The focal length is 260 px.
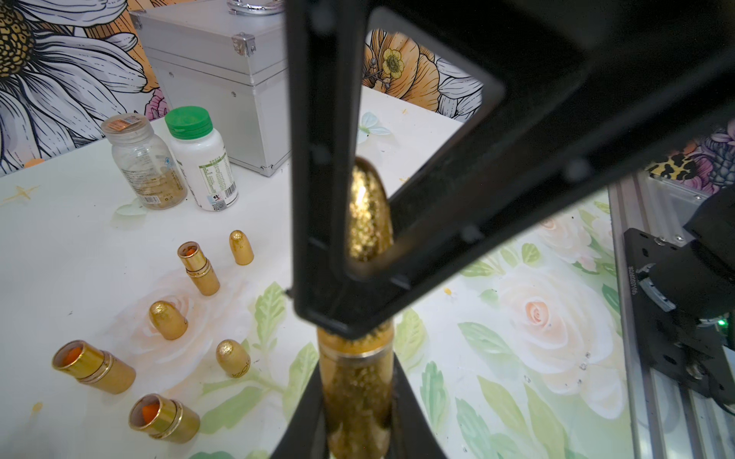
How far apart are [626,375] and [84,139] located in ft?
2.52

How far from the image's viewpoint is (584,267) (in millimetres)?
327

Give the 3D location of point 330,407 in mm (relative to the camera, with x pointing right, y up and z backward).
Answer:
(-7, -44, -65)

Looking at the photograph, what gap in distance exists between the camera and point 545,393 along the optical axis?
22.9 cm

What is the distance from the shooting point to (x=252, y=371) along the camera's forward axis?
21.9 cm

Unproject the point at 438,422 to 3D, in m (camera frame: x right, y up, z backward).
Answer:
(0.063, -0.151, -0.207)

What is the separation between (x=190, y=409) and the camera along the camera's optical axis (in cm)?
19.9

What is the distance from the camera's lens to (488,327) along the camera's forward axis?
0.26 m

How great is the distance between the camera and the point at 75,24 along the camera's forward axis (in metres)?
0.35

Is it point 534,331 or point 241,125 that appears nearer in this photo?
point 534,331

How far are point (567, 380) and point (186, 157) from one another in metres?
0.43

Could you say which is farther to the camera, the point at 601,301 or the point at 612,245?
the point at 612,245

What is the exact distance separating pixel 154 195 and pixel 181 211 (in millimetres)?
32

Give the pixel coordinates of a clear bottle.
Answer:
[144, 166]

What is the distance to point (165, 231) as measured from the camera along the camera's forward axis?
0.30 m

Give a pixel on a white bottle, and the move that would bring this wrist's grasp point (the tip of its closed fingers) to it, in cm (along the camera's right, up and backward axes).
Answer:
(205, 159), offset (-16.7, 11.3, -18.4)

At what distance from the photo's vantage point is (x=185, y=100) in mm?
343

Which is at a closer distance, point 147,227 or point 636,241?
point 147,227

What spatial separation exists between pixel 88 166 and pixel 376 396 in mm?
498
